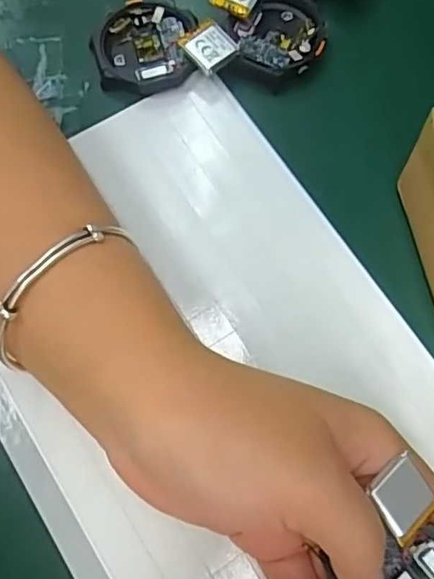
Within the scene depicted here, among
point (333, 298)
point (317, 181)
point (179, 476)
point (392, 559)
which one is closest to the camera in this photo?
point (179, 476)

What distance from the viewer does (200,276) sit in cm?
26.7

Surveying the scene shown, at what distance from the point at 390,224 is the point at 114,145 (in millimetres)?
137

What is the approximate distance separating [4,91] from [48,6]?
96mm

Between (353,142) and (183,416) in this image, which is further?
(353,142)

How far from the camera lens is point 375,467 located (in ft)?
0.618

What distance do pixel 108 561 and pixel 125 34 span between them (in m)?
0.239

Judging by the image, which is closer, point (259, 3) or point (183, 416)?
point (183, 416)

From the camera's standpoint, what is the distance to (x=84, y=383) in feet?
0.630

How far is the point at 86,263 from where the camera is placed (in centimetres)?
20.0

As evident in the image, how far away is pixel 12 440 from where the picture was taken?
24.4cm

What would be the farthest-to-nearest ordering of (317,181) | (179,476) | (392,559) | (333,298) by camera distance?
(317,181) → (333,298) → (392,559) → (179,476)

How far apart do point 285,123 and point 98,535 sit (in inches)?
8.09

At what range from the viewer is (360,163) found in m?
0.279

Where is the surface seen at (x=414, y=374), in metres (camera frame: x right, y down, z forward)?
(0.085, 0.036, 0.238)

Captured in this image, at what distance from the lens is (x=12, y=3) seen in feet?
0.995

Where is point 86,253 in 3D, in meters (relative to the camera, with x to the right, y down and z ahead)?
(-0.044, -0.013, 0.201)

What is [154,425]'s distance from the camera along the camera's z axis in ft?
0.572

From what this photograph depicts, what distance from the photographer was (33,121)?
23.7 centimetres

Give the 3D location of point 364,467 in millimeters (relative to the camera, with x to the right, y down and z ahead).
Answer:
(49, 59, 187)

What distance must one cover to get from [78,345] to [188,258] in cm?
9.2

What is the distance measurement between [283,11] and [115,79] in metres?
0.093

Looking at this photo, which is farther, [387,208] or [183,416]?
[387,208]
